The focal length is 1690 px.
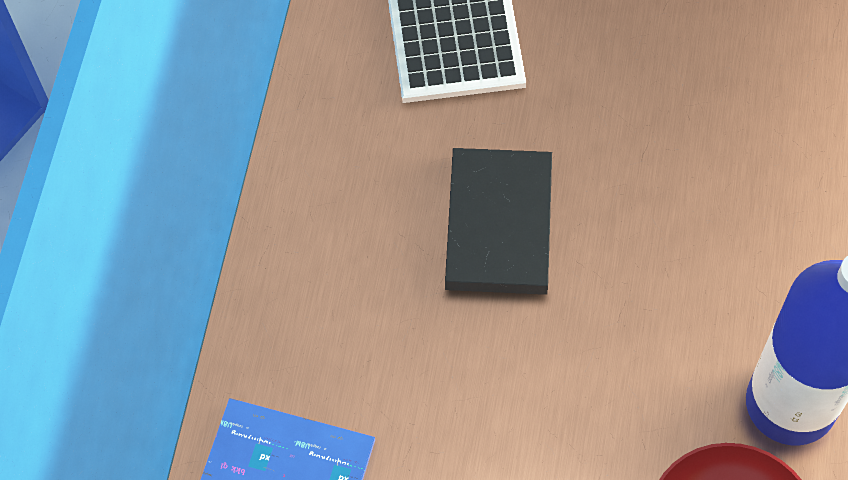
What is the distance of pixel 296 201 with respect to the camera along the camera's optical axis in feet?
5.64

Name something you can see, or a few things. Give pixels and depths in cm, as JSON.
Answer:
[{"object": "box", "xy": [499, 221], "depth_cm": 168.1}]

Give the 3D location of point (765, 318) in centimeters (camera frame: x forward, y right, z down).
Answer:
(165.5, 33.4, 7.7)

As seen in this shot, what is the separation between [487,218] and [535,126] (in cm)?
12.9

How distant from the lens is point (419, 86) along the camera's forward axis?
1.76m

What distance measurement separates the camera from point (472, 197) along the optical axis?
169.3 cm

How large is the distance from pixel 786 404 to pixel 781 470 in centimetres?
7.4

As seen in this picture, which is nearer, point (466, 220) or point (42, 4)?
point (466, 220)

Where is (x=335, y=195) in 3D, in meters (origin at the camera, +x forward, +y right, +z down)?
(1.722, -0.090, -0.045)

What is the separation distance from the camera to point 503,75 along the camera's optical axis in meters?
1.76

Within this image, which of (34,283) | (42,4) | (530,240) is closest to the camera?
(34,283)

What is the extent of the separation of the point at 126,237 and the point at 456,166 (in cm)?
38.4

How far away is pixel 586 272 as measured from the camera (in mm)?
1680

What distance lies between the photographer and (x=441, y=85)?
1758 mm

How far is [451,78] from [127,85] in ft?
1.10

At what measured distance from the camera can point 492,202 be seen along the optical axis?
5.544 feet

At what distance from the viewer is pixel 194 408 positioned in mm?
1629

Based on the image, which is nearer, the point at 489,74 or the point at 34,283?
the point at 34,283
